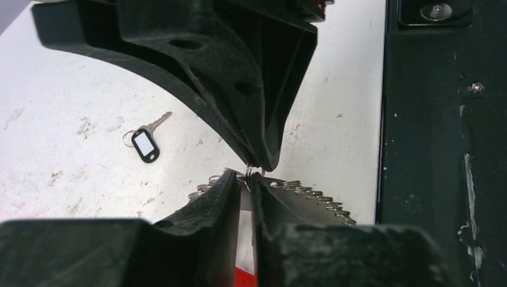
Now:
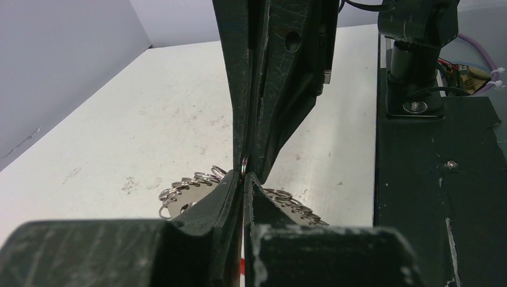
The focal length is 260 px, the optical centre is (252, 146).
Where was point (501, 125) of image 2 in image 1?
out of view
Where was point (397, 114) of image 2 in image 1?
[412, 23]
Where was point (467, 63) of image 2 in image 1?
out of view
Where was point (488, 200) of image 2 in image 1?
out of view
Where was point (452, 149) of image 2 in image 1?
[479, 67]
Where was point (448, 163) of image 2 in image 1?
[473, 86]
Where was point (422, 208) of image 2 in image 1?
[437, 143]
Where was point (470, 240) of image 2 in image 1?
[492, 179]
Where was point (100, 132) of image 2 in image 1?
[40, 61]
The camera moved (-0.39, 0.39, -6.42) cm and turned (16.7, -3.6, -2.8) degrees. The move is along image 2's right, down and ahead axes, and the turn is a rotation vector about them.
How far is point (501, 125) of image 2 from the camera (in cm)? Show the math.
Match in image 1: out of view, so can't triangulate
Depth ≈ 31.6 cm
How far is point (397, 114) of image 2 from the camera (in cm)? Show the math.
Match in image 1: (412, 23)
Lens distortion: small
Corrected for the turn = (412, 23) rotated by (-16.7, 3.6, 2.8) degrees = (424, 111)
Shift in x = 424 - 397 = 27 px
Pixels from centre = 424 - 252 = 172 px
Depth = (focal length * move right - pixels from centre * move ahead) / shift = (260 * (-0.39) - 172 * (-6.42)) / 27 = (-101.4 - (-1104.24)) / 27 = 1002.84 / 27 = 37.1 cm
